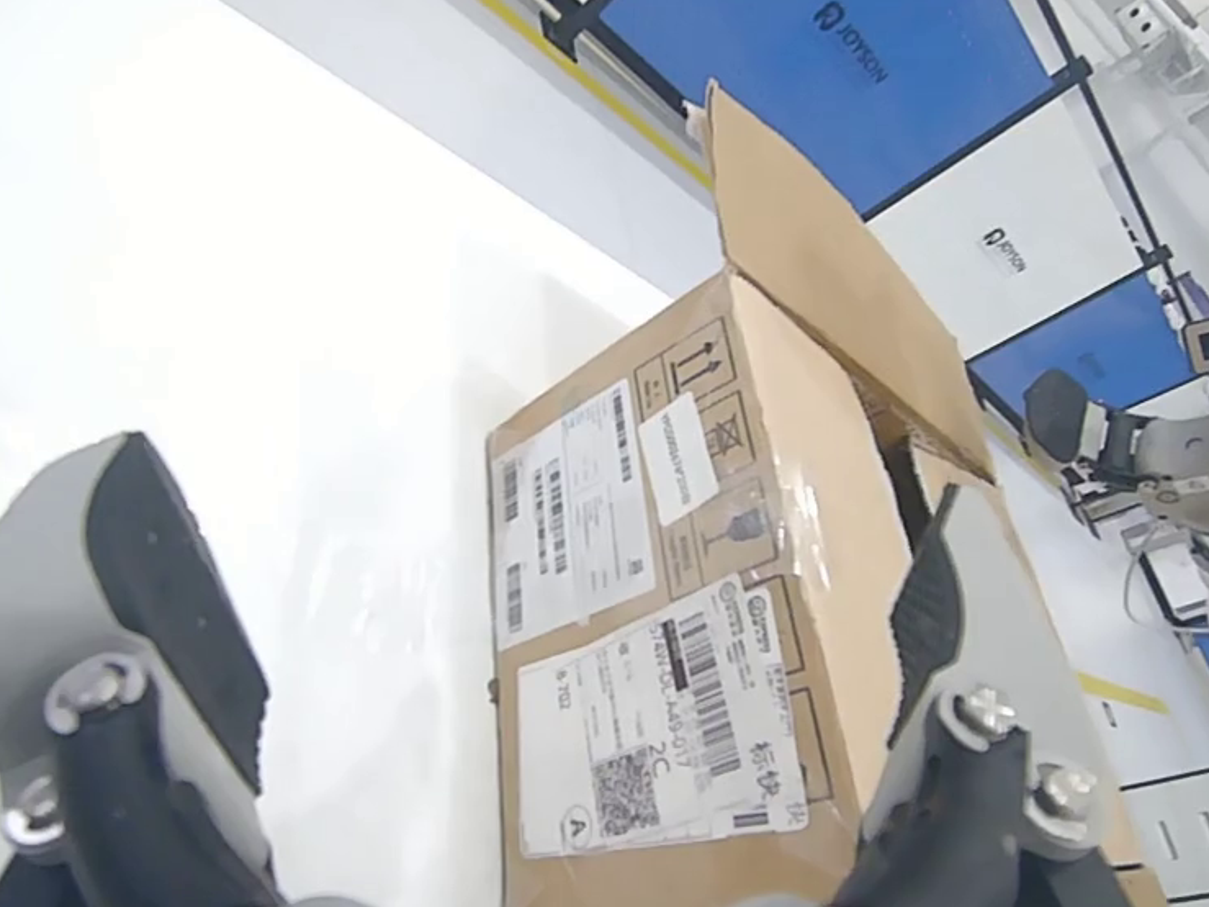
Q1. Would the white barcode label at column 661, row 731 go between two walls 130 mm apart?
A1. yep

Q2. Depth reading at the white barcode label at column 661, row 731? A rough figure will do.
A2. 285 mm

